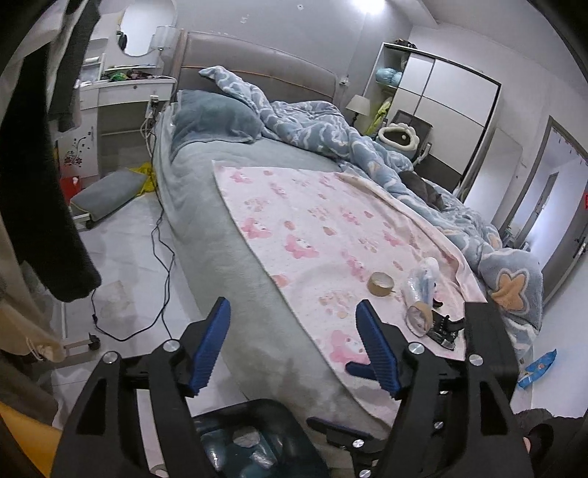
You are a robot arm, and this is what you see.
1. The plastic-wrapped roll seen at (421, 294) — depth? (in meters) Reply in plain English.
From where the picture was taken, the plastic-wrapped roll seen at (421, 294) is about 0.334 meters away.
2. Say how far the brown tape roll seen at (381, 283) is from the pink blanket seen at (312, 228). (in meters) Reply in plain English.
A straight line from the brown tape roll seen at (381, 283) to the pink blanket seen at (312, 228) would be 0.181 meters long.
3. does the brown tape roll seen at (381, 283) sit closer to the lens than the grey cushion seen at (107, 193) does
Yes
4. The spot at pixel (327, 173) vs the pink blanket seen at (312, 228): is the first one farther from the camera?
Yes
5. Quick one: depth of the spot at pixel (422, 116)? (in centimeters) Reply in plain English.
The spot at pixel (422, 116) sits 179.3 centimeters from the camera.
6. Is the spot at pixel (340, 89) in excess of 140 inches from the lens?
No
